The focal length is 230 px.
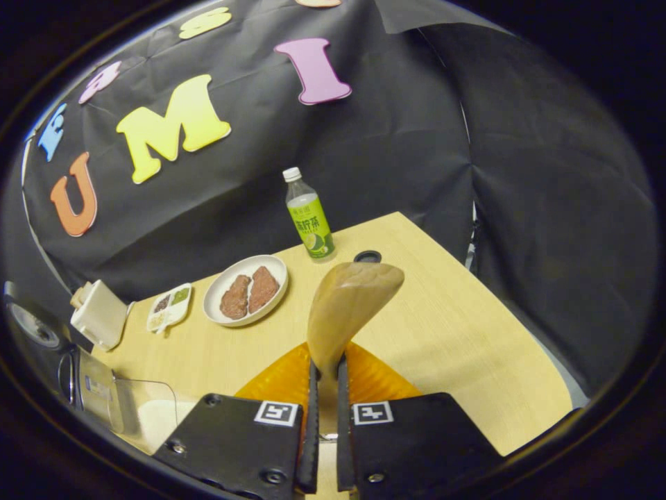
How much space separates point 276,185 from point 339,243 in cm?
28.3

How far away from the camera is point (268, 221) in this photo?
25.58 inches

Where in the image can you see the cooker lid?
(37, 332)

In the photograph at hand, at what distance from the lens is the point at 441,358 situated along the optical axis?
0.219m

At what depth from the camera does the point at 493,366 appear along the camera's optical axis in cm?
17.9

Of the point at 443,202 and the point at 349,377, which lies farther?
the point at 443,202

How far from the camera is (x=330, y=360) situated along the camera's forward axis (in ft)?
0.347

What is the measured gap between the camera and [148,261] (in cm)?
57.3

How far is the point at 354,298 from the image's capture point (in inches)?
3.44

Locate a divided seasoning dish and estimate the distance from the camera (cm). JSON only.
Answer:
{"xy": [170, 307], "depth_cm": 44.7}

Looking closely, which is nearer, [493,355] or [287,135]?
[493,355]

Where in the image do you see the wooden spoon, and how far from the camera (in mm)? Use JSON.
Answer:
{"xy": [352, 305], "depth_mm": 89}

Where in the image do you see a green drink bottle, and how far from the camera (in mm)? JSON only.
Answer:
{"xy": [309, 219], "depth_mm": 404}

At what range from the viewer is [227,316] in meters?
0.376

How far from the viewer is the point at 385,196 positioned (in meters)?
0.696

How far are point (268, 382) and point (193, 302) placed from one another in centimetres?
50.0

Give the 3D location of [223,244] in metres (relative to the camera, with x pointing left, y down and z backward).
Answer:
(0.340, -0.022, -0.639)

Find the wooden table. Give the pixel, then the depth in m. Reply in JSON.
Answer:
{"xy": [449, 333], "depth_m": 0.246}

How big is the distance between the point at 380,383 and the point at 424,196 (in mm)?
752

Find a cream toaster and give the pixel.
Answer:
[99,314]

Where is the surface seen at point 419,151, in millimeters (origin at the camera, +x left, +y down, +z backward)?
(-285, -367, -628)

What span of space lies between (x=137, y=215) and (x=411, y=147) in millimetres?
921

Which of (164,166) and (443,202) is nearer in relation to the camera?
(164,166)
